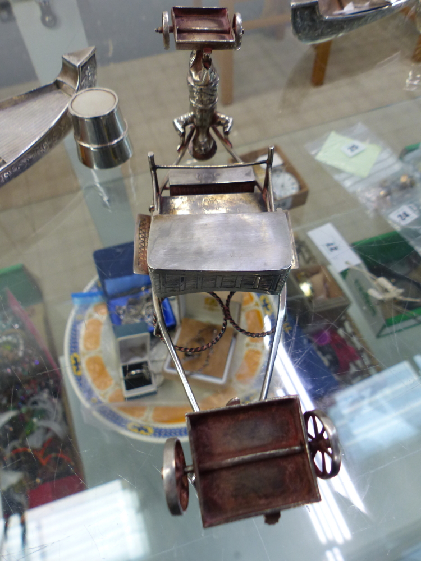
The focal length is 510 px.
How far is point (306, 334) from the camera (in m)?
0.60
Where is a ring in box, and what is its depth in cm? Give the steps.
Location: (136, 366)
Edges: (133, 335), (138, 396)
Apparent size = √((138 - 133)² + (396 - 335)²) = 61 px
True size ≈ 6.8 cm
Depth = focal length × true size / apparent size = 510 × 6.8 / 61 = 56.9 cm
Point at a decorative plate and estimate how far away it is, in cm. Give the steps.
Location: (170, 394)
Edges: (69, 377), (265, 364)
Apparent size = √((265 - 69)² + (377 - 364)²) = 196 px
True size ≈ 21.9 cm
Depth = focal length × true size / apparent size = 510 × 21.9 / 196 = 57.0 cm
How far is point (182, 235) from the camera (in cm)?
45.1
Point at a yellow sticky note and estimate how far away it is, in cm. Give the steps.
Location: (345, 156)
Edges: (321, 148), (375, 161)
Apparent size = √((375 - 321)² + (161 - 148)²) = 56 px
True size ≈ 8.3 cm
Depth = focal length × true size / apparent size = 510 × 8.3 / 56 = 75.6 cm
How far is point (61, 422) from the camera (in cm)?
55.4
